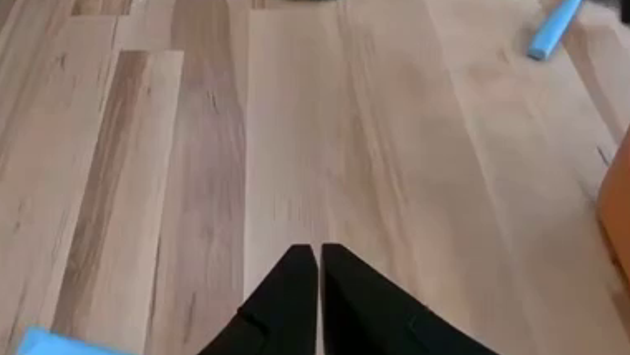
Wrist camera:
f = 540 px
the surface at (564, 272) depth = 28.1 centimeters
the surface at (259, 194) depth from viewpoint = 29.4 centimeters
camera range to the surface at (531, 267) = 28.2 centimeters
